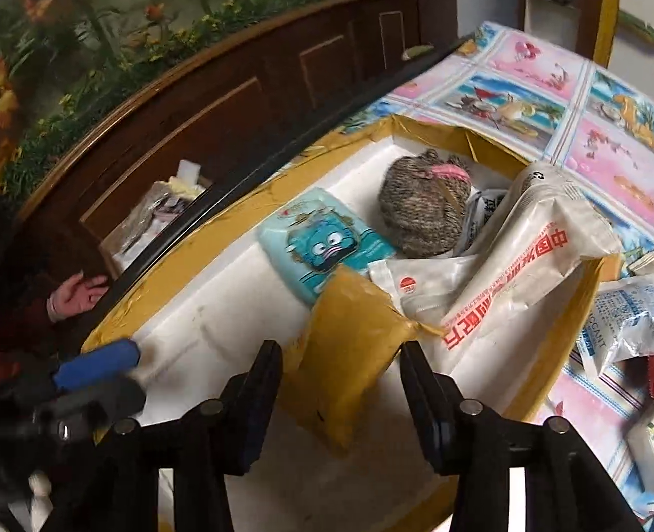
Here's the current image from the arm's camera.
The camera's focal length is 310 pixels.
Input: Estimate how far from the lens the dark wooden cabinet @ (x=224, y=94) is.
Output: Maybe 0.785 metres.
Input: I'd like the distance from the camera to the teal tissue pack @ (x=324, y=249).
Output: Around 0.177 metres.
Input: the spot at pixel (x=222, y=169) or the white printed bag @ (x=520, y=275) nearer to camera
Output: Going with the white printed bag @ (x=520, y=275).
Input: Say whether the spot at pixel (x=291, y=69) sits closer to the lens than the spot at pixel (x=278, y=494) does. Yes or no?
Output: No.
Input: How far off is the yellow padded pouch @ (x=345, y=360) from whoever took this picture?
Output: Close to 0.121 metres.
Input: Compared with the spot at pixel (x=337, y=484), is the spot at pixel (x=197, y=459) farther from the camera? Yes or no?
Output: No.
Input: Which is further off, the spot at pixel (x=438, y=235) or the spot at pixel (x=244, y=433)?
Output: Probably the spot at pixel (x=438, y=235).
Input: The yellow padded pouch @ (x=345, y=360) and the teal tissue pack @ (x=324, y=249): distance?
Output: About 0.074 metres apart.
